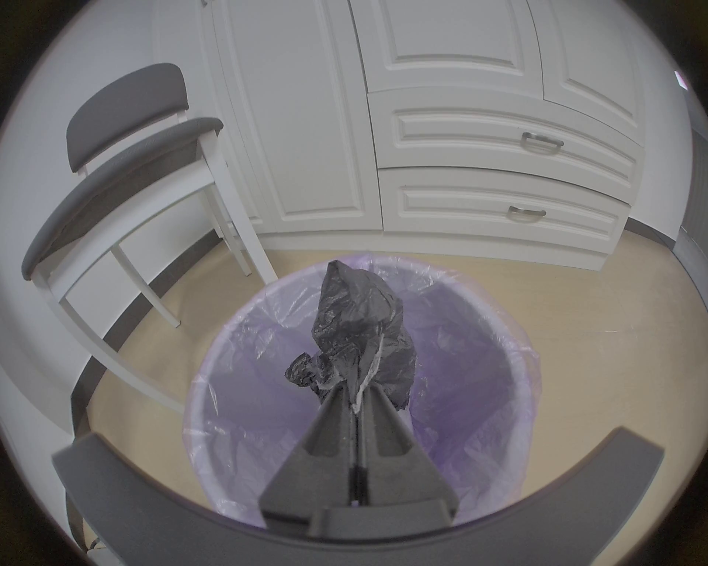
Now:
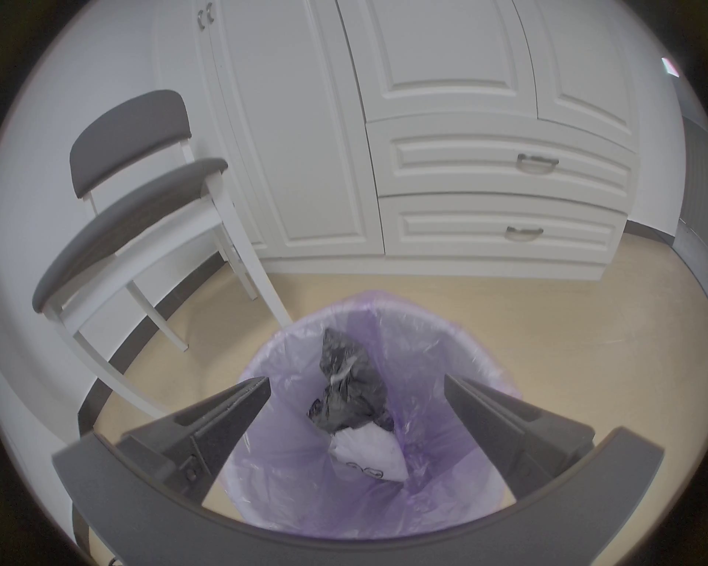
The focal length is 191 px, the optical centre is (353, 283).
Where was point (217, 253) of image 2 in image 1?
[212, 231]
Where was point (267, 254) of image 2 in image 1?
[263, 230]
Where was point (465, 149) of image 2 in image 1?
[469, 124]
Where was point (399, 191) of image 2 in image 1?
[400, 163]
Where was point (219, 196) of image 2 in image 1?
[213, 155]
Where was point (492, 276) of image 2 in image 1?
[492, 257]
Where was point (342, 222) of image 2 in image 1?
[340, 195]
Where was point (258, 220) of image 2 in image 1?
[254, 194]
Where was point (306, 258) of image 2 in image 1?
[302, 234]
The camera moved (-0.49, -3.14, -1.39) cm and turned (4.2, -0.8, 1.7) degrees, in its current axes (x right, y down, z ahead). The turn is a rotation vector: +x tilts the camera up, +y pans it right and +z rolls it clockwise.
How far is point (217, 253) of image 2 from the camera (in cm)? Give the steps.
In image 1: (212, 231)
Lens distortion: too large to triangulate
Depth ≈ 99.0 cm
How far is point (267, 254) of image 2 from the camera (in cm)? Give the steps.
In image 1: (263, 230)
Lens distortion: too large to triangulate
Depth ≈ 73.5 cm
